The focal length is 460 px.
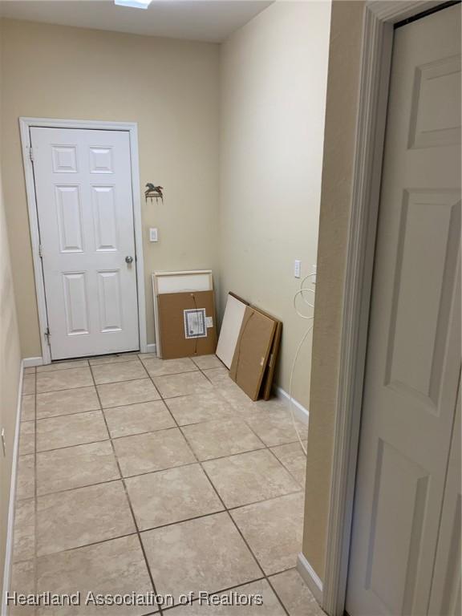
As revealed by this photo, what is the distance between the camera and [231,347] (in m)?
4.09

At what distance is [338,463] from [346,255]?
71cm

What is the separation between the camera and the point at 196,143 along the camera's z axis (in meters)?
4.22

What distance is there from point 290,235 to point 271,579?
2063mm

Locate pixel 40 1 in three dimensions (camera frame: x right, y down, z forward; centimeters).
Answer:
(-131, -211, 313)

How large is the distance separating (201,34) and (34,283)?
2.55 meters

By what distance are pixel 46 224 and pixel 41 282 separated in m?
0.51

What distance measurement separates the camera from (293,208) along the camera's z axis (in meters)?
3.06

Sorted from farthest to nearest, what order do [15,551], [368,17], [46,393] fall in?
[46,393] → [15,551] → [368,17]

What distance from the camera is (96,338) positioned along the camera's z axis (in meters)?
4.32

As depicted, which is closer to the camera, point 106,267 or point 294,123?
point 294,123

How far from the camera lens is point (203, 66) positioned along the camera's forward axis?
13.3ft

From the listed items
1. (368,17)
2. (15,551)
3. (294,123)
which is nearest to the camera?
(368,17)

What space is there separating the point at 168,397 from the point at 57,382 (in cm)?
100

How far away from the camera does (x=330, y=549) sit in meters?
1.65

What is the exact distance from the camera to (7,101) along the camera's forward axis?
11.8 ft

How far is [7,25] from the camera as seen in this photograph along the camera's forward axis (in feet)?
11.4

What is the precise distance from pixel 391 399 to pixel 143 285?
10.7 ft

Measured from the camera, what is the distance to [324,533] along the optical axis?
171 centimetres

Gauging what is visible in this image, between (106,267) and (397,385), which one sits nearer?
(397,385)

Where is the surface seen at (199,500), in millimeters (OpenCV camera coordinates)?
(-164, 999, 2359)

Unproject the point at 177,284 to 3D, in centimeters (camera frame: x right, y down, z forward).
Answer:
(-52, -23, 440)

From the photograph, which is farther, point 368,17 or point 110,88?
point 110,88
